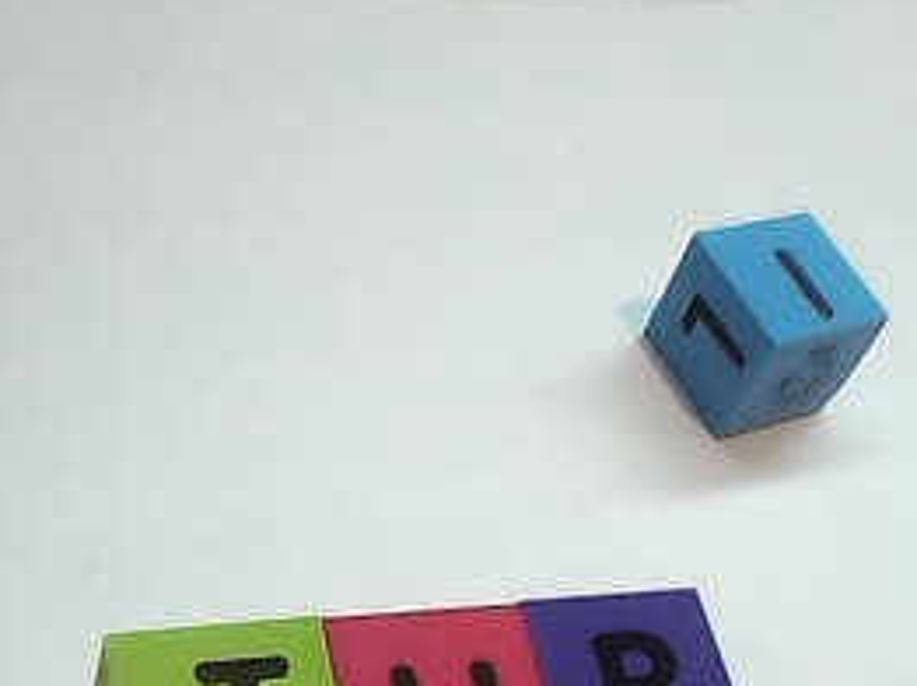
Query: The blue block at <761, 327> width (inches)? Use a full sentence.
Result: A gripper closing on the blue block at <761, 327> needs an opening of about 2.7 inches.
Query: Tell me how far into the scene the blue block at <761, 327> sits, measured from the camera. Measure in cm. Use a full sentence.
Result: The blue block at <761, 327> sits 50.1 centimeters from the camera.
